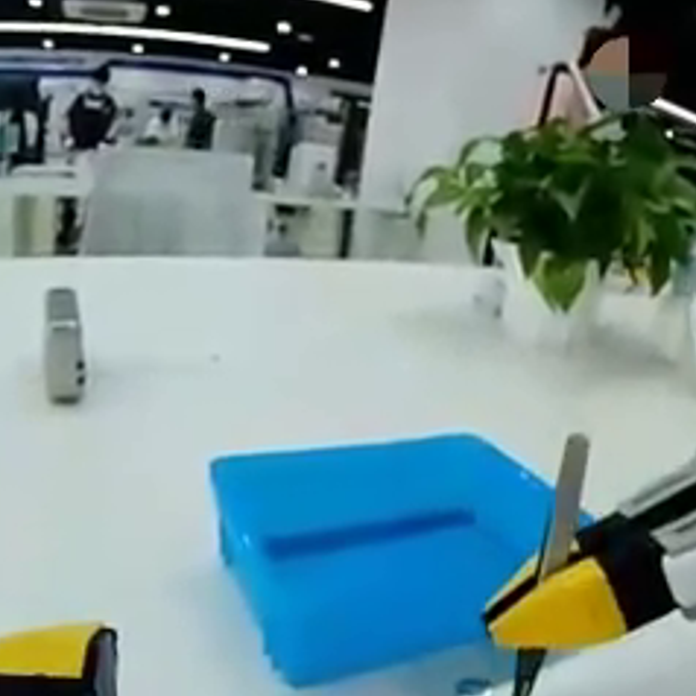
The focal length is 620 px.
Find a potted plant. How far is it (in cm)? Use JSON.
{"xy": [577, 206], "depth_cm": 70.1}
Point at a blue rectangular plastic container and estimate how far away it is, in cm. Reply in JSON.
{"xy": [369, 557], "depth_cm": 32.3}
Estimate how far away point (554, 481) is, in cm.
44.8
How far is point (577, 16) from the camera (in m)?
3.037
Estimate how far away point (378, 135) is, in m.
3.490
